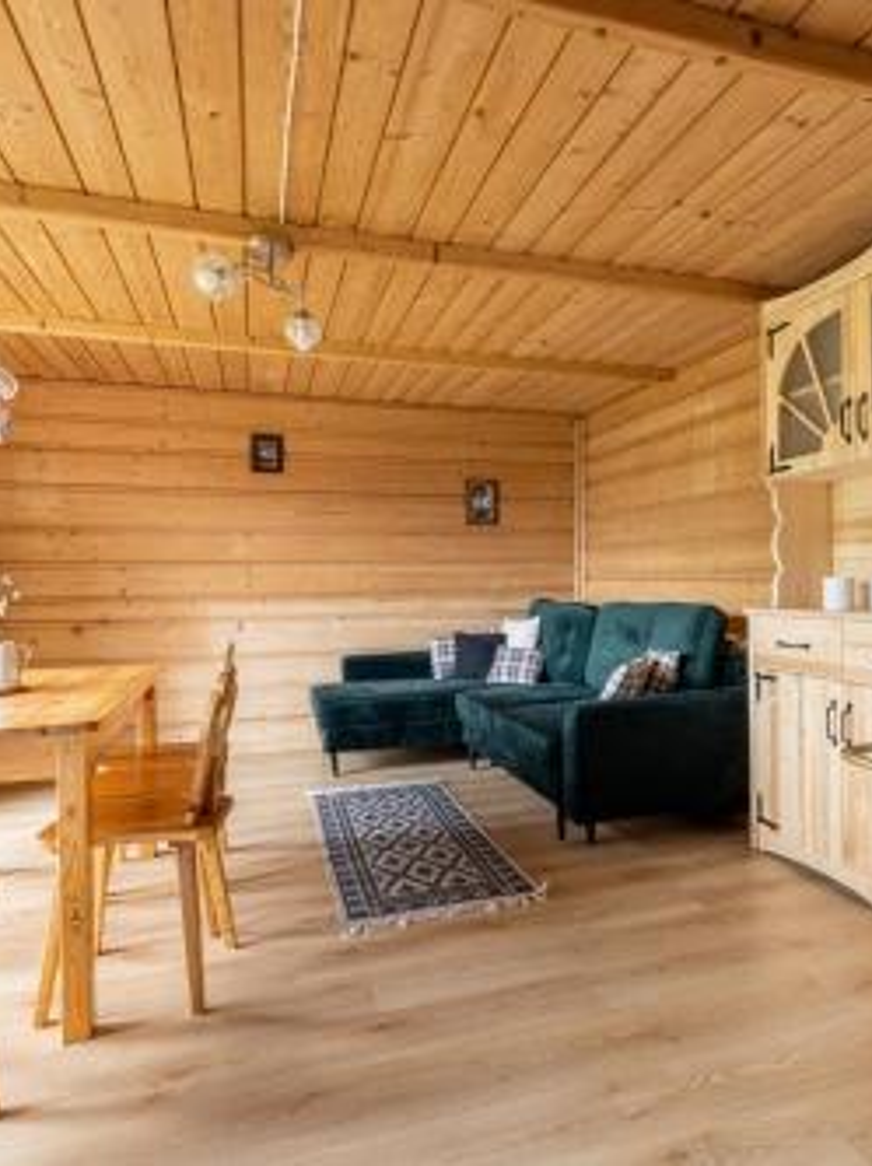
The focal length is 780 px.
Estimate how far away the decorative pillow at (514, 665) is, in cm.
478.1
